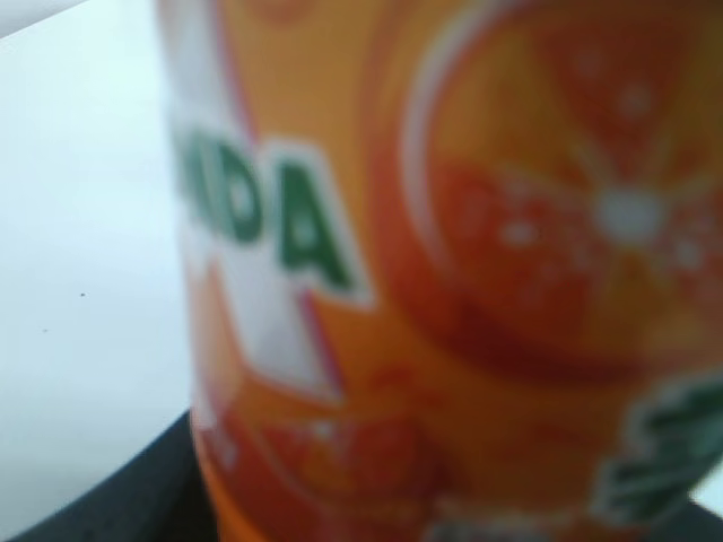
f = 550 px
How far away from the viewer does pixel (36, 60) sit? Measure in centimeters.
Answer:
43.2 cm
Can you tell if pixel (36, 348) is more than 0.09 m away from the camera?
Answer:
yep
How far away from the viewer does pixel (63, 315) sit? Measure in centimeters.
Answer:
22.8 cm
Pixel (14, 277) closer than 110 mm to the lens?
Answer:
nope
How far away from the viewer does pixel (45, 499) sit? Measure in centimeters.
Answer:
16.8 cm
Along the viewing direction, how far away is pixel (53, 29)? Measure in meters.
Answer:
0.484 m
